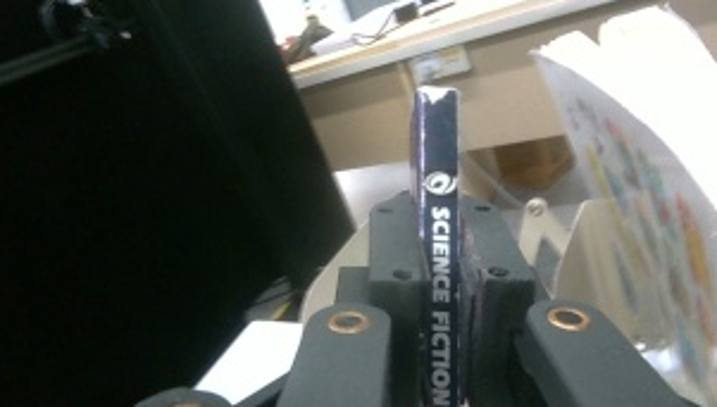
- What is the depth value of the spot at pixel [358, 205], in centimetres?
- 241.7 centimetres
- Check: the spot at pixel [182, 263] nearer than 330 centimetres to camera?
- yes
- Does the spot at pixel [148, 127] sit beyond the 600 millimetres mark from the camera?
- yes
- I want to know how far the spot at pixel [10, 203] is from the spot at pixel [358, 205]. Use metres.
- 1.482 metres
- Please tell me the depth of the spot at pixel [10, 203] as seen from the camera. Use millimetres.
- 1136 millimetres
